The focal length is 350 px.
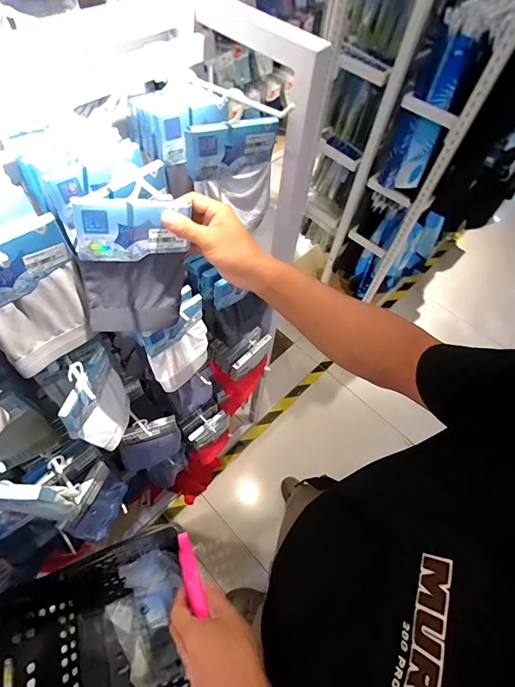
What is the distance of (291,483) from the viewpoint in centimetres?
155.9

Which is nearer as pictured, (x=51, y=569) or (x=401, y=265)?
(x=51, y=569)

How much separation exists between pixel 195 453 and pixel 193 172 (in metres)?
0.907

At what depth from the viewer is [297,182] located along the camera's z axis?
572mm

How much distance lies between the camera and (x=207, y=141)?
46.2 cm

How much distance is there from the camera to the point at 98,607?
1261 mm

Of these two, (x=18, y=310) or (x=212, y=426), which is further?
(x=212, y=426)

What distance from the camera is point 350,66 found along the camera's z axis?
3.909ft

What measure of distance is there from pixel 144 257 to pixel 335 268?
158.7 centimetres

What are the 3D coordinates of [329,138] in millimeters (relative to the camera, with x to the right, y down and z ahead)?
(307, -874, 1490)

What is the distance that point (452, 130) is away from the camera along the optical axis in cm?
107.2

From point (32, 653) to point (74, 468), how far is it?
69.0 centimetres

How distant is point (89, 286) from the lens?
43.3cm

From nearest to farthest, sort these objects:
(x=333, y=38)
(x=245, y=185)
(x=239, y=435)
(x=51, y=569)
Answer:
1. (x=245, y=185)
2. (x=51, y=569)
3. (x=333, y=38)
4. (x=239, y=435)

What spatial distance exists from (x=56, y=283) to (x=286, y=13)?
266.9 centimetres

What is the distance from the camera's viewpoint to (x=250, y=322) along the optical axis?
771mm

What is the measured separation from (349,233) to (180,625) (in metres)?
1.560

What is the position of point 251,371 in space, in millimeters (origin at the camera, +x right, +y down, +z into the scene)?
(-16, 74, 936)

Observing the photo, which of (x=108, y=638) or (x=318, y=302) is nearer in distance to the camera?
(x=318, y=302)

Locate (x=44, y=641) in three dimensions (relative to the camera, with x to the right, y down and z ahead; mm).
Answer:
(-635, 888, 1047)

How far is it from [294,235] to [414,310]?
932 millimetres

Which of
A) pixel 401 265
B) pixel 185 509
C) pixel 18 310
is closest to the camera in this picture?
pixel 18 310

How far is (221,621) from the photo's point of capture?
0.432 m
